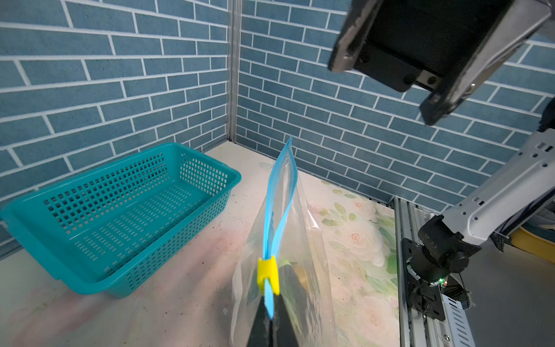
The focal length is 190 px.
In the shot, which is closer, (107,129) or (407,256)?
(107,129)

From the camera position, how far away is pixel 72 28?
0.353 meters

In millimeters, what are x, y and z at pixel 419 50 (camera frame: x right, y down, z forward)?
(100, -87, 130)

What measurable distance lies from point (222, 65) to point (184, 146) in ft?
1.201

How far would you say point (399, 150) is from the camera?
65.3cm

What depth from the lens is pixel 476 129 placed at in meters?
0.545

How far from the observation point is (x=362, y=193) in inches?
30.68

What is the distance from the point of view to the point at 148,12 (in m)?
0.451

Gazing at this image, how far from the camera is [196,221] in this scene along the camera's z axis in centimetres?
41.6

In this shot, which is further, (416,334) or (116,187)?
(116,187)

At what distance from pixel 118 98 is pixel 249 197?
395 millimetres

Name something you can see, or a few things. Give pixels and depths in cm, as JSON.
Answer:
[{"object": "yellow slider", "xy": [268, 275], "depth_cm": 8.8}]

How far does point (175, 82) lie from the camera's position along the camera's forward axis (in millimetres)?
573

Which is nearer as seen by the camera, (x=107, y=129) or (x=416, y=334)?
(x=416, y=334)

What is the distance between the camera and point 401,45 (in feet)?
0.437

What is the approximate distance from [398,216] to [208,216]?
60.0 centimetres

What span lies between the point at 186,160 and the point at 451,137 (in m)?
0.782

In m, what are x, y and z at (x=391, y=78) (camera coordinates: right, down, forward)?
(0.091, -0.077, 0.145)
